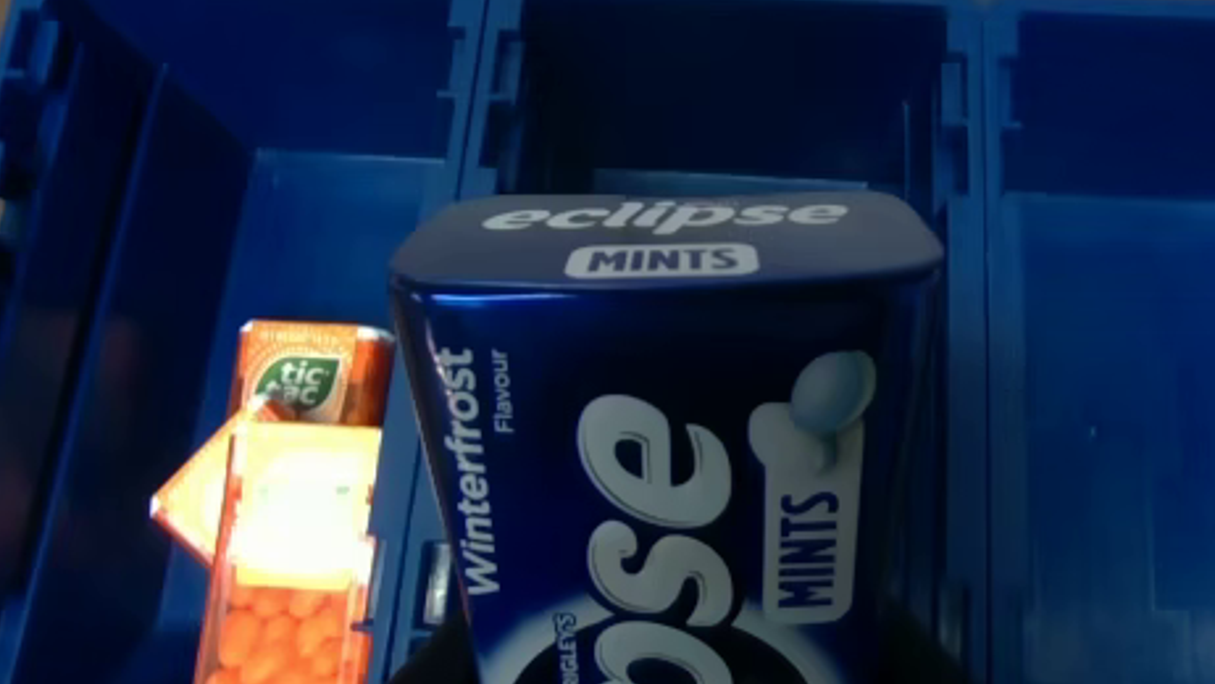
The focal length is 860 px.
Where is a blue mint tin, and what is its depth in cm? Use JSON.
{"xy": [669, 509], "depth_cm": 6.1}
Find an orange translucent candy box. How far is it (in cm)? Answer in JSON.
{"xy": [287, 564], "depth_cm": 18.5}
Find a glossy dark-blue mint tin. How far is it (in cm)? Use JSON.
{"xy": [656, 564], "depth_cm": 6.2}
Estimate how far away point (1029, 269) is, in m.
0.240
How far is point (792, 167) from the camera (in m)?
0.235
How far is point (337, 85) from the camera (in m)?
0.219
